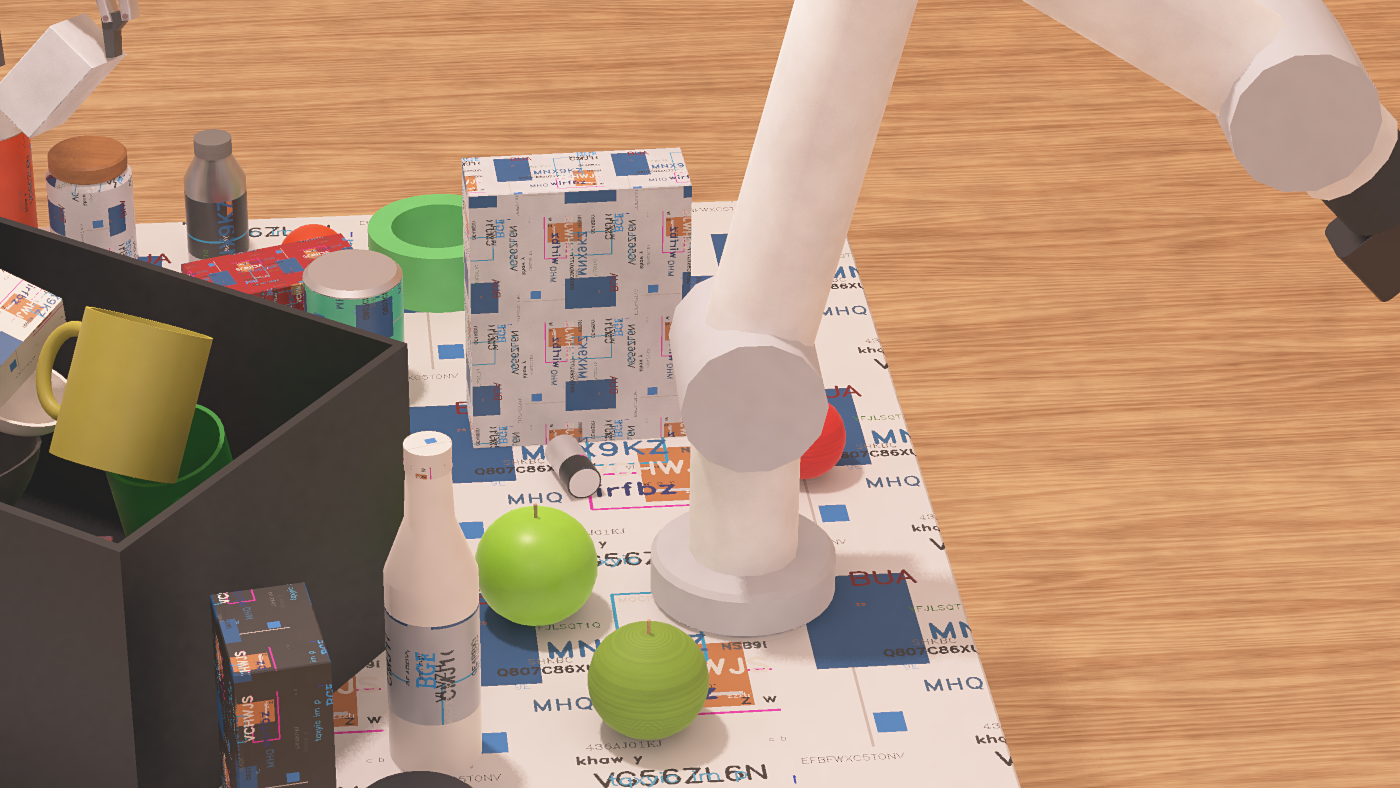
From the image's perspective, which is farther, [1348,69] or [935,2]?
[935,2]

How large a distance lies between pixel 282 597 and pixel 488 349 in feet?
1.580

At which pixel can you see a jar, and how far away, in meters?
(92, 193), 2.888 meters

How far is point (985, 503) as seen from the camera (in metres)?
3.816

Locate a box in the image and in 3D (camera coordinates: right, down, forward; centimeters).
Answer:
(56, 75), at (-46.5, -23.0, 265.2)

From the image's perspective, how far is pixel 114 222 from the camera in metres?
2.909

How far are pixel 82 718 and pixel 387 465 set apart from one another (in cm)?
28.1

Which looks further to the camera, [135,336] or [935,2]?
[935,2]

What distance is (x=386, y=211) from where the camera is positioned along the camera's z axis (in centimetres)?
294.1

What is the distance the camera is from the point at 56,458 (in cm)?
261.7

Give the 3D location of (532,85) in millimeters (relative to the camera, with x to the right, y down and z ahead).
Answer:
(-214, -394, 4688)

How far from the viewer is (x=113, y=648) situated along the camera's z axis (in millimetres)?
2215

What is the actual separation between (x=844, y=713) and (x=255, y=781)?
0.427 metres

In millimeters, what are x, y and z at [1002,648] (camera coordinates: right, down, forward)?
(295, 248, 3582)

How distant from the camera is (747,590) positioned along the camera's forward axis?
8.161 ft

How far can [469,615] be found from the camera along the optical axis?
2311 mm

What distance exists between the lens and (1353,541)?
12.340ft

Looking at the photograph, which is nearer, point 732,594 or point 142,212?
point 732,594

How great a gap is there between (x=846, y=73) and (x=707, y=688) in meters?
0.409
